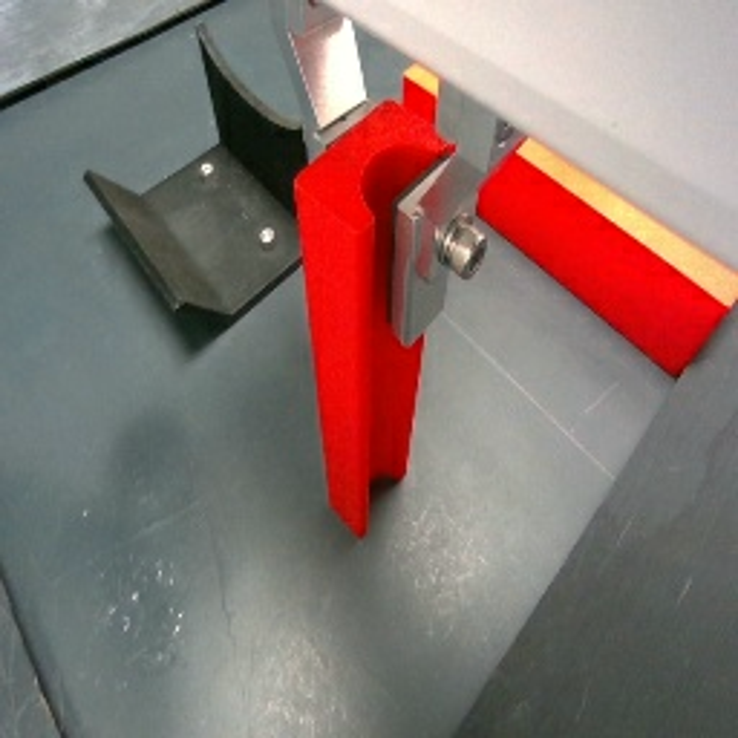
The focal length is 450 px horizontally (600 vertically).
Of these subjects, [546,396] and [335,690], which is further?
[546,396]

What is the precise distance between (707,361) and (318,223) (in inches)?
9.35

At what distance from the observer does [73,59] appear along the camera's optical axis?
0.412m

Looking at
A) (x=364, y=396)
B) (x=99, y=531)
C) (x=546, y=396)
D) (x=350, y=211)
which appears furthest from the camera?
(x=546, y=396)

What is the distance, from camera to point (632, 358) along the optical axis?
0.272m

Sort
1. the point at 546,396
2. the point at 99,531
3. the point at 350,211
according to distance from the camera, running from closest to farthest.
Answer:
the point at 350,211, the point at 99,531, the point at 546,396

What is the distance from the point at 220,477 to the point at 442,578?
0.399 feet

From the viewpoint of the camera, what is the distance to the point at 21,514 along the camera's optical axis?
0.232 meters

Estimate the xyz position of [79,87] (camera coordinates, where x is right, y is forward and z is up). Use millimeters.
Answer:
(-258, 408, 193)

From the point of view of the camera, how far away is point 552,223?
28.4cm

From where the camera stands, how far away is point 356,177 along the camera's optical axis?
0.452 ft

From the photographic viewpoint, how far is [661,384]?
0.867 feet

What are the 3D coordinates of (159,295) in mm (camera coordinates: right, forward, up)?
(-133, 297, 37)

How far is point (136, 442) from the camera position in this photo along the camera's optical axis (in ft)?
0.820

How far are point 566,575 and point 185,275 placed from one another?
0.242 metres

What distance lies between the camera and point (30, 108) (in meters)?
0.394

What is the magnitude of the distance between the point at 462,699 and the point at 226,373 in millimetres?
180

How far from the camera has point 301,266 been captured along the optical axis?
0.307 metres

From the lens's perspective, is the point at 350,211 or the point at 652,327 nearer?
the point at 350,211

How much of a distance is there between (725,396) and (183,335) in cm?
30.3

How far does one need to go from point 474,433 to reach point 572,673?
101 millimetres

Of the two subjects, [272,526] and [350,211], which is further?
[272,526]

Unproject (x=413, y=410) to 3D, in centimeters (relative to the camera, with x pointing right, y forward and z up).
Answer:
(2.8, 23.7, -1.7)
